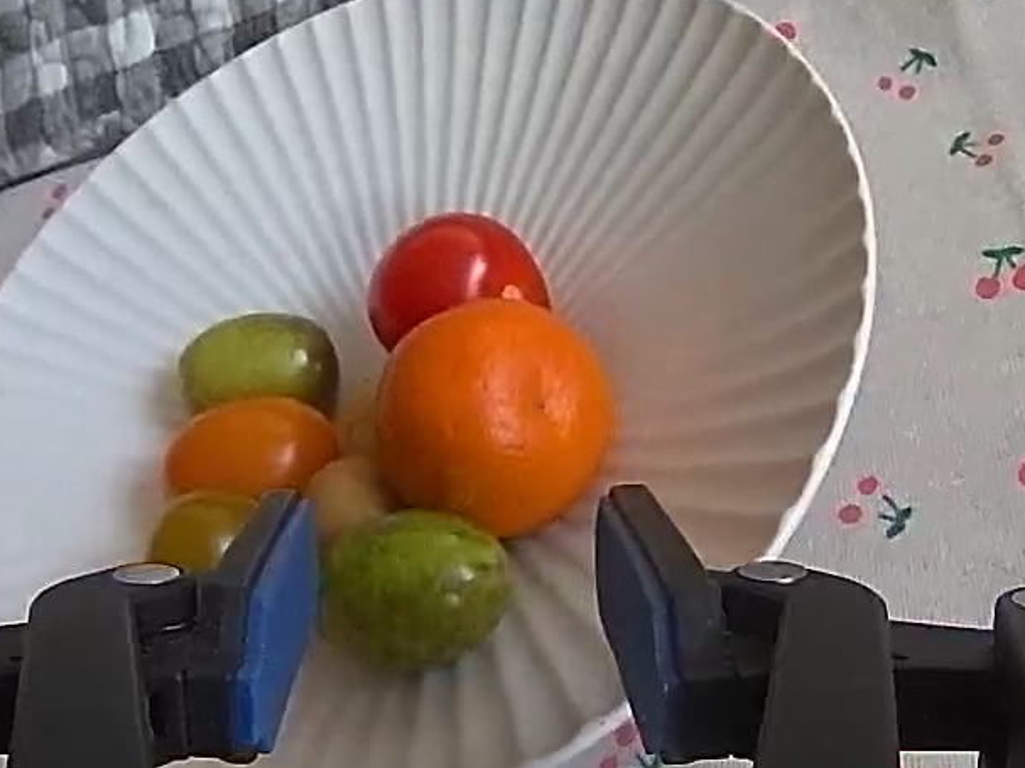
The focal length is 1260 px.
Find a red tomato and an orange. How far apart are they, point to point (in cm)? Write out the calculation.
Red tomato: pixel (446, 264), depth ≈ 24.6 cm
Orange: pixel (493, 409), depth ≈ 20.7 cm
Offset across the image ≈ 2.4 cm
Depth offset = 24.6 - 20.7 = 3.9 cm
Straight-line distance = √(offset across the image² + depth offset²) = √(2.4² + 3.9²) = 4.6 cm
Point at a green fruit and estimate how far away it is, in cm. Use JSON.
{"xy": [417, 593], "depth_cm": 19.2}
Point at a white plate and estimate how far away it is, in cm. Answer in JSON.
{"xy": [671, 157], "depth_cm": 25.5}
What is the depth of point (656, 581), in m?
0.105
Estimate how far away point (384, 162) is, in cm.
30.2
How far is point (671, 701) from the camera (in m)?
0.091
